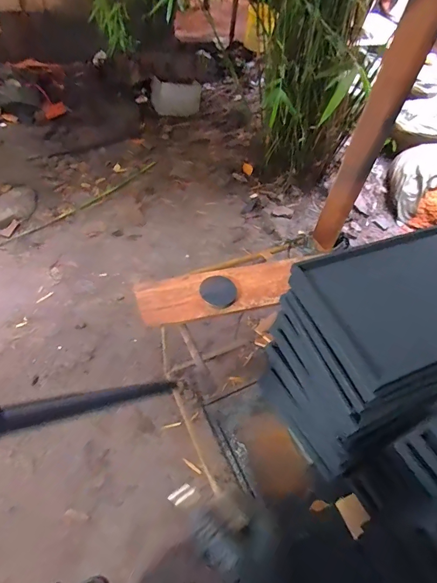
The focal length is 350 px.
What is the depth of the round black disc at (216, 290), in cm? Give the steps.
Edges: (198, 292), (237, 292)
Real size ≈ 10.9 cm
Size in the image = 237 - 198 = 39 px
Distance = focal length × real size / size in the image = 350 × 10.9 / 39 = 97.8 cm
